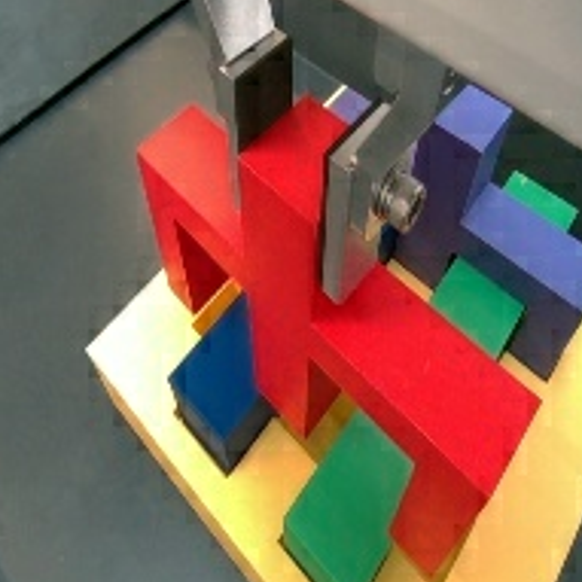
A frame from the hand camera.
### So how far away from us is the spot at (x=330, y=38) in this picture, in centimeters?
44.6

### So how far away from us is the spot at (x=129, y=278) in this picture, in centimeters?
34.7

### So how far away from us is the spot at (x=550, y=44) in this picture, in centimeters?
6.4

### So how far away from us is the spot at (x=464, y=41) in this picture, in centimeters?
7.3

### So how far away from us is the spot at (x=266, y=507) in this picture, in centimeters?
21.7

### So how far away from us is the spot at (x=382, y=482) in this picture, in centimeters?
19.2

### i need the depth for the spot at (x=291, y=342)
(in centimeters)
17.1

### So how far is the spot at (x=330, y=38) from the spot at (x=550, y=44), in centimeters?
41.0

